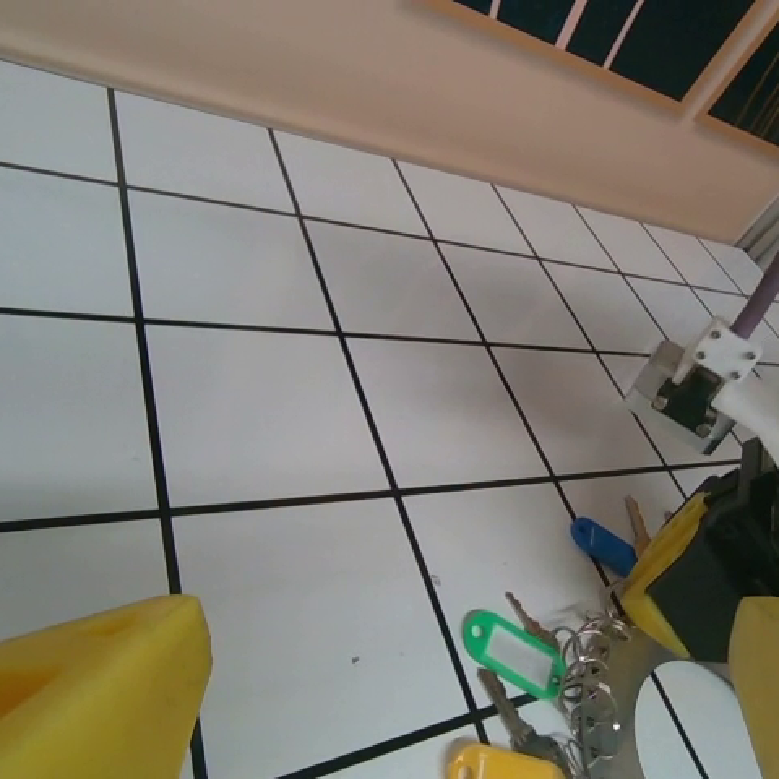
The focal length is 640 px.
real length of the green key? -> Probably 49 mm.
